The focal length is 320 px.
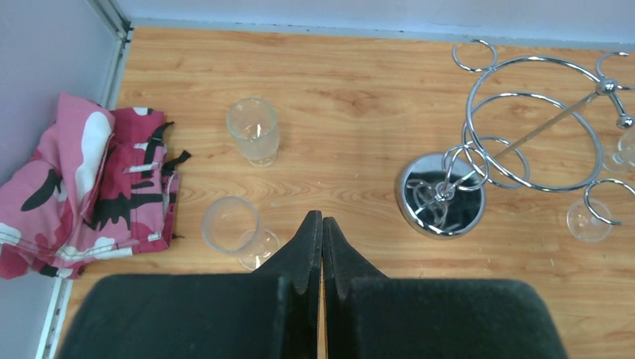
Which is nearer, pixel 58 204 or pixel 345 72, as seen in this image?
pixel 58 204

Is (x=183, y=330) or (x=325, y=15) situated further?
(x=325, y=15)

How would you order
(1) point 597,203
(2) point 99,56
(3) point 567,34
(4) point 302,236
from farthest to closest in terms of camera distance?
(3) point 567,34
(2) point 99,56
(1) point 597,203
(4) point 302,236

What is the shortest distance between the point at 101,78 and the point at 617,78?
1.005 metres

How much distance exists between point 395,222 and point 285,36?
0.414 metres

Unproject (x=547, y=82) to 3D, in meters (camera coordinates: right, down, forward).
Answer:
(0.441, -0.198, 0.630)

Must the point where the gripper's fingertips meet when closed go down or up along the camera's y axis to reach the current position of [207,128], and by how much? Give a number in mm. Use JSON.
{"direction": "up", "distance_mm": 113}

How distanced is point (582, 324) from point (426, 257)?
256 millimetres

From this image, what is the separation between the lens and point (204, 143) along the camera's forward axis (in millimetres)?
550

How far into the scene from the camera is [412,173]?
0.530 meters

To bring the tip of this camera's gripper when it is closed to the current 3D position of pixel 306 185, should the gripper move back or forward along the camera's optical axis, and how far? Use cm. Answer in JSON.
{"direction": "forward", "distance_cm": 38.7}

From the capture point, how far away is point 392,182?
0.546 metres

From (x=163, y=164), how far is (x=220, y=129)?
0.109 m

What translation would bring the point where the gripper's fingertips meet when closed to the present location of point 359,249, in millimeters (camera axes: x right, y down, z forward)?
(58, 86, 359)

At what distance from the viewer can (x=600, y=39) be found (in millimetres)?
679

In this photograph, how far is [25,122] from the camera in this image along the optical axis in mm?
448

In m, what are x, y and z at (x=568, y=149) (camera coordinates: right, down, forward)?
(0.449, -0.060, 0.585)

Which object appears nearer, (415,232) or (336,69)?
(415,232)

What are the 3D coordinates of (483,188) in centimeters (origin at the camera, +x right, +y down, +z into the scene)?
(26.6, 0.9, 53.4)

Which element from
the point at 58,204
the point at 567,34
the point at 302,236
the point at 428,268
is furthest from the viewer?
the point at 567,34

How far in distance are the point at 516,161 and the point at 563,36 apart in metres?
0.329

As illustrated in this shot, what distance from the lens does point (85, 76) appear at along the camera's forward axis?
22.17 inches

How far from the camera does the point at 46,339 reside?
0.458 meters

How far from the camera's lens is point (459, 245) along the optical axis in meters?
0.518

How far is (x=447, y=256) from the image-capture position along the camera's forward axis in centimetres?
51.2

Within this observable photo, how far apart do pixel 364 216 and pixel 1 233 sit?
46.5 cm

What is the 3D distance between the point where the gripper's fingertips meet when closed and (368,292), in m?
0.116
